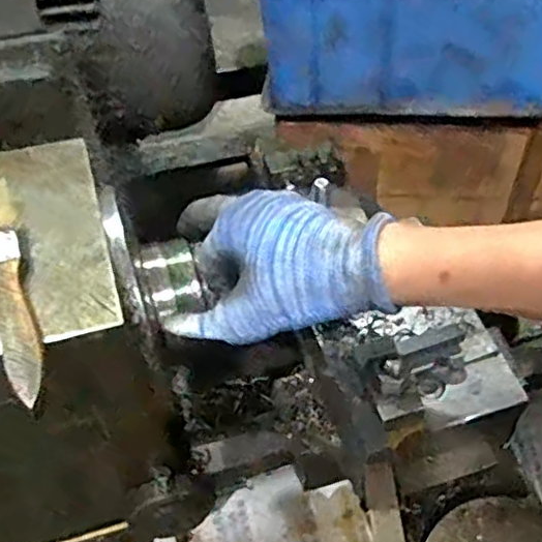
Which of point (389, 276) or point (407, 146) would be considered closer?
point (389, 276)

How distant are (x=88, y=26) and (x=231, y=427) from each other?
0.37 metres

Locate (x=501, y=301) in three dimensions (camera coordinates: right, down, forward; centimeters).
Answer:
(11.9, 1.6, 34.2)

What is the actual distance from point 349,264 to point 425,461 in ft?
0.53

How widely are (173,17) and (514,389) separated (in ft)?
1.50

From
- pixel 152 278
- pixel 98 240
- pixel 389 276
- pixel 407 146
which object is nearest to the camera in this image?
pixel 389 276

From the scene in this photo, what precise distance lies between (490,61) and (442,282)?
0.34 metres

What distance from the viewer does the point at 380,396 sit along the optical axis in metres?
0.37

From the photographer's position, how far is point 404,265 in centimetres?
34.3

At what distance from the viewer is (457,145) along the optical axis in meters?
0.68

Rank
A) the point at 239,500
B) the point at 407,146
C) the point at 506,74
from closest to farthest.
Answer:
the point at 239,500
the point at 506,74
the point at 407,146

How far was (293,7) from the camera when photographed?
0.60 meters

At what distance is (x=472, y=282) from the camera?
339mm

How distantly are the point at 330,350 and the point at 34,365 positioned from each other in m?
0.19

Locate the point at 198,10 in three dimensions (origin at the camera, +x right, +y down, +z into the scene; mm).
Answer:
(-64, -236, 667)

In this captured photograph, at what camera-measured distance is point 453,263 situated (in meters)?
0.34

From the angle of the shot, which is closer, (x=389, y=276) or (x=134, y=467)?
(x=389, y=276)

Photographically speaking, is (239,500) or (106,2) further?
(106,2)

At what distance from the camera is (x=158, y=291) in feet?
1.40

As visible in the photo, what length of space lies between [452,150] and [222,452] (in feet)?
1.27

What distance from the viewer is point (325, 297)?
0.35 metres

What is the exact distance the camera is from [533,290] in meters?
0.33

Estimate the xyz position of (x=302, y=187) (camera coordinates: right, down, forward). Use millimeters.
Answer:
(29, -73, 616)
